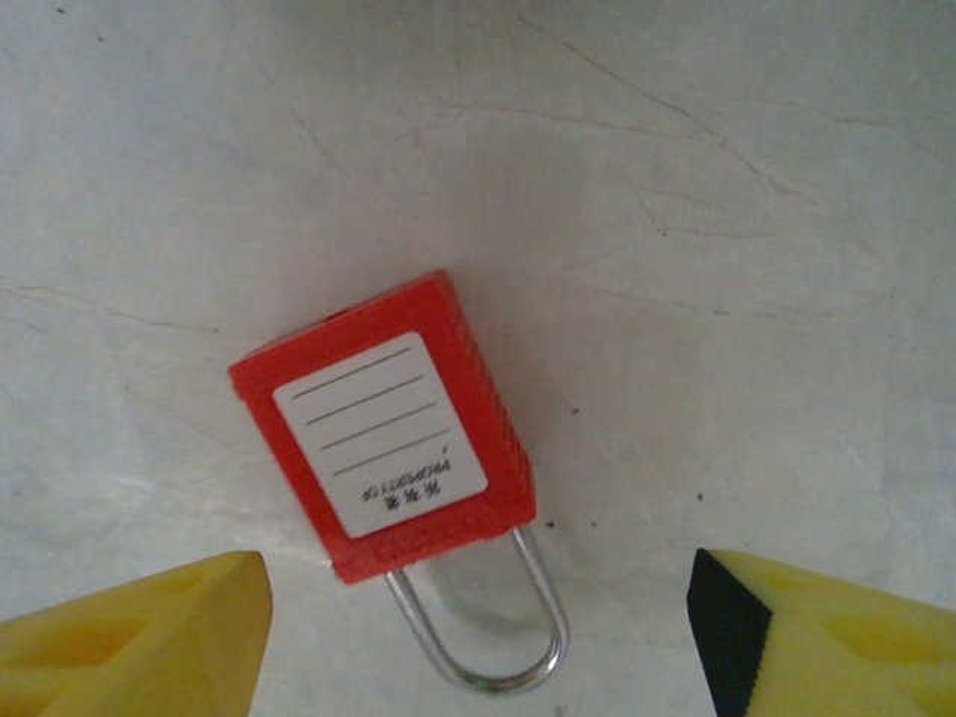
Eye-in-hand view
(1) You're looking through the wrist camera. How would you move to aim straight at the red padlock (cm)?
Solution: left 1.7 centimeters and up 2.3 centimeters
